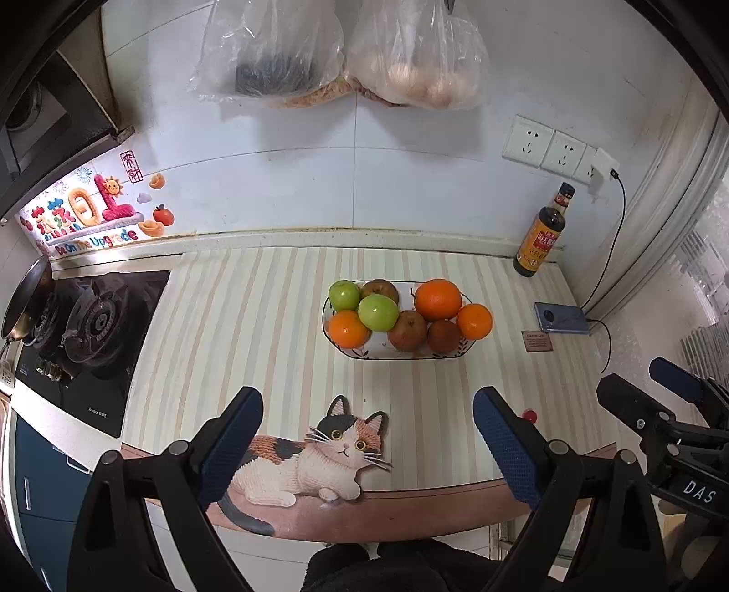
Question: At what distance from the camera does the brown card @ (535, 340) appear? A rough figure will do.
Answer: Depth: 0.49 m.

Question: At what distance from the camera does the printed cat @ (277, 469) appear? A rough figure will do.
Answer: Depth: 0.35 m.

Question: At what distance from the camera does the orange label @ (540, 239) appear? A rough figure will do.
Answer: Depth: 0.49 m.

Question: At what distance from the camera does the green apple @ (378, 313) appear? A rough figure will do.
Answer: Depth: 0.41 m.

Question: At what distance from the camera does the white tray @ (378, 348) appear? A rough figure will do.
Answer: Depth: 0.46 m.

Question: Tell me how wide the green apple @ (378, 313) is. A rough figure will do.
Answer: Something like 0.06 m.

